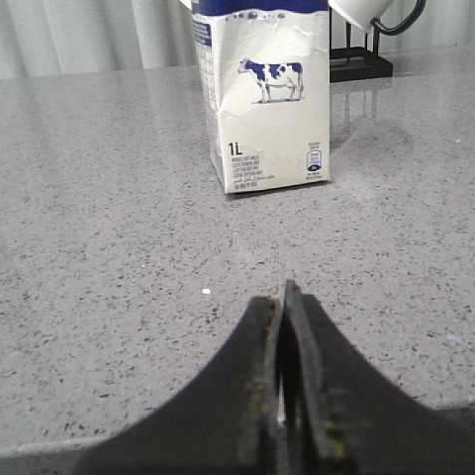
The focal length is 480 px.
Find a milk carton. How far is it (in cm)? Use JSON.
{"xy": [262, 48], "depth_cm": 28.2}
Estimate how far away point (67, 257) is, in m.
0.27
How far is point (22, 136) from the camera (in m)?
0.47
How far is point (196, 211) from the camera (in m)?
0.31
